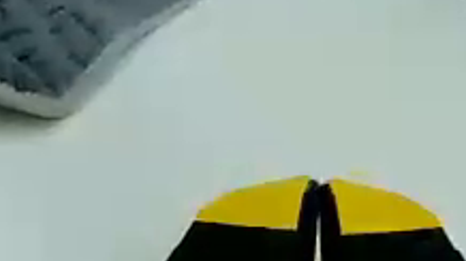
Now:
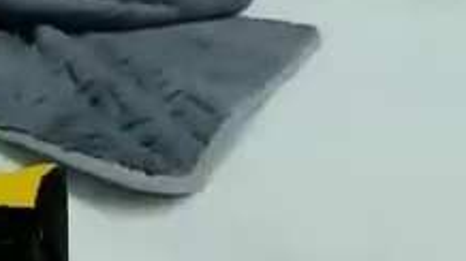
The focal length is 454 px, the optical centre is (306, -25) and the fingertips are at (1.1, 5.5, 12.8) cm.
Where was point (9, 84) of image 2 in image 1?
out of view
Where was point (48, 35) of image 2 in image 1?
out of view
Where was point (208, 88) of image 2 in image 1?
[94, 9]
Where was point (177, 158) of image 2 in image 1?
[50, 78]
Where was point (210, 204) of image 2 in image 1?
[75, 131]
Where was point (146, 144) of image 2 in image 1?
[21, 57]
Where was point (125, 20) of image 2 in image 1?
out of view
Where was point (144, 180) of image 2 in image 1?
[11, 95]
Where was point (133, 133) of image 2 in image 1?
[9, 44]
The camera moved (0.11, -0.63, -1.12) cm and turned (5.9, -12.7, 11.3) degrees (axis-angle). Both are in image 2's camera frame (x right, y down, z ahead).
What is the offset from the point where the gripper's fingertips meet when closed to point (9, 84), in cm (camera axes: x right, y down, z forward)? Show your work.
Match in image 1: out of view, so can't triangulate
Depth by eye ≈ 20.0 cm
Right of the camera ≈ -15.9 cm
Down from the camera ≈ 5.8 cm
From the fingertips = (right, down, depth) − fingertips = (-15.9, 5.8, 20.0) − (1.1, 5.5, 12.8) = (-17.0, 0.3, 7.2) cm
If I closed now, would that point be between the fingertips? no
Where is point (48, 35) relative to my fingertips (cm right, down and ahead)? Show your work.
Match in image 1: out of view, so can't triangulate
Depth by eye ≈ 27.1 cm
Right of the camera ≈ -17.6 cm
Down from the camera ≈ 4.0 cm
From the fingertips = (right, down, depth) − fingertips = (-17.6, 4.0, 27.1) − (1.1, 5.5, 12.8) = (-18.7, -1.5, 14.3) cm
If I closed now, would that point be between the fingertips? no
